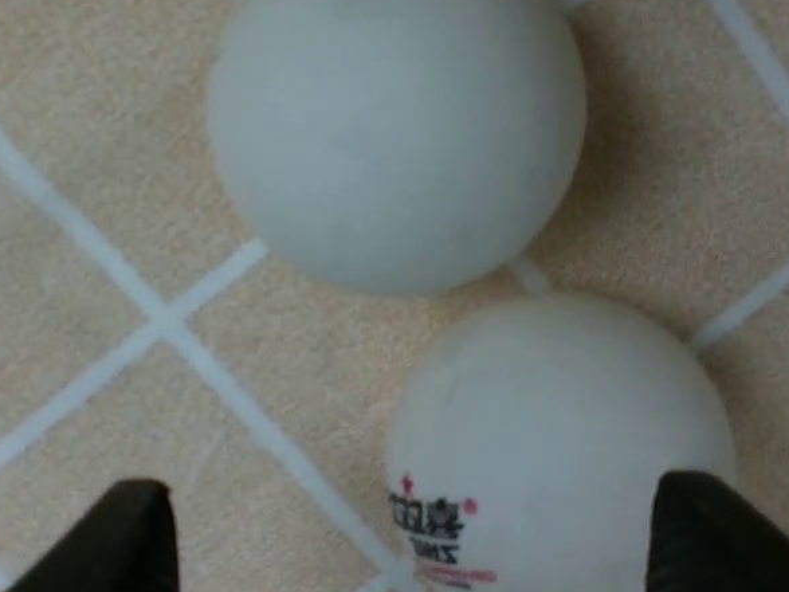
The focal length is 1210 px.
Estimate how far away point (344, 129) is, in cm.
11.5
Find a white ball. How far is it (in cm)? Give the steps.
Location: (399, 95)
Edges: (220, 48), (574, 166)
Size in the image = √((574 - 220)² + (166 - 48)²) = 373 px
True size ≈ 3.7 cm
Depth = focal length × true size / size in the image = 1210 × 3.7 / 373 = 12.0 cm
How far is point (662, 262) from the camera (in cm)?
15.7
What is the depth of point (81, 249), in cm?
14.9
